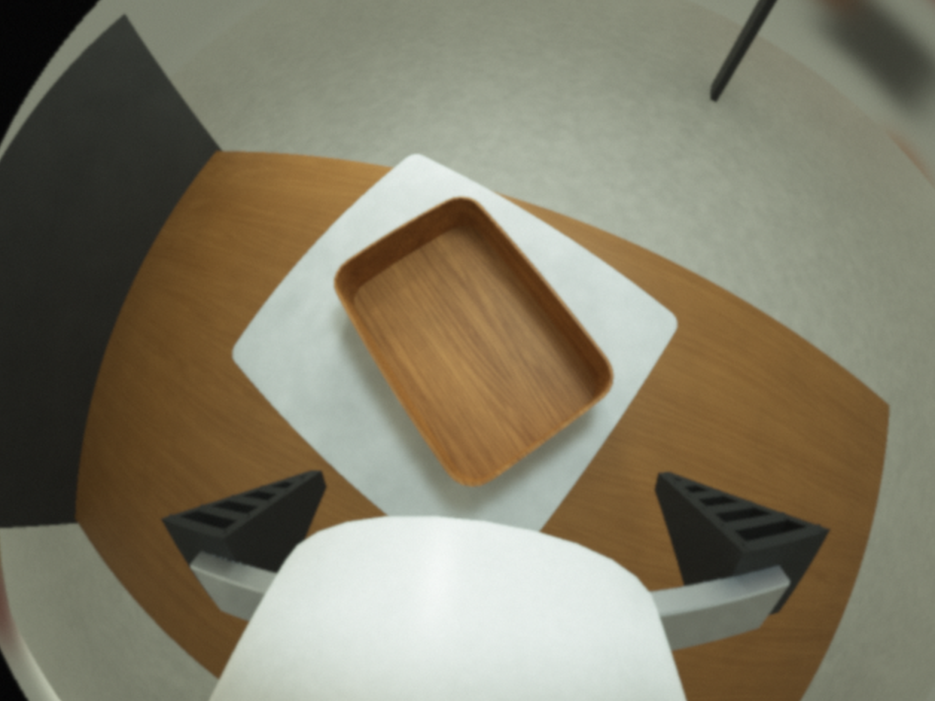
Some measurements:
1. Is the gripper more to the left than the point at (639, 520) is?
yes
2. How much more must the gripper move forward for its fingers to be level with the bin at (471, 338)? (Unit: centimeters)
30 centimetres
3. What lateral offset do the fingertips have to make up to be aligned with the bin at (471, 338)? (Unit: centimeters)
4 centimetres left
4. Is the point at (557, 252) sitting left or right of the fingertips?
right
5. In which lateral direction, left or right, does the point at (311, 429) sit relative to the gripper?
left
